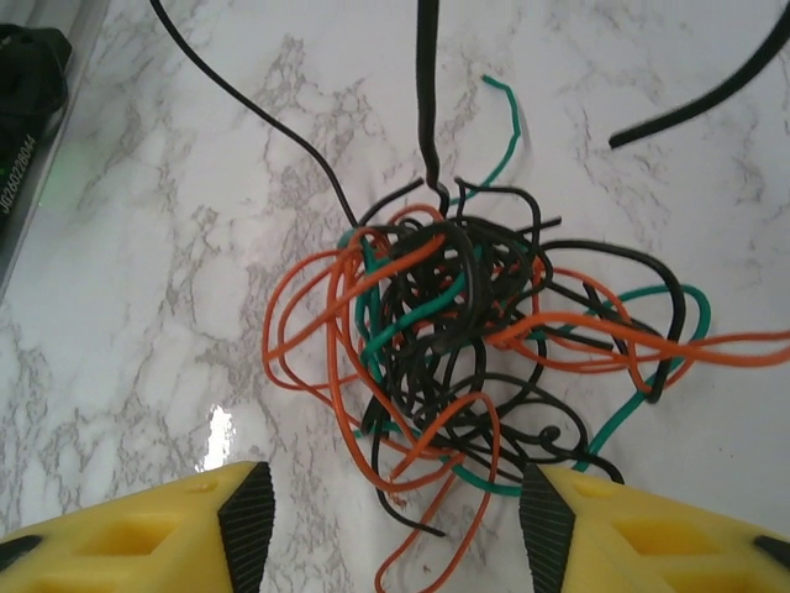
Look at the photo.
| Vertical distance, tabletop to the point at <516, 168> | 0.000 meters |
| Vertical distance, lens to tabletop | 0.172 meters |
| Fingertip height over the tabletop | 0.072 meters |
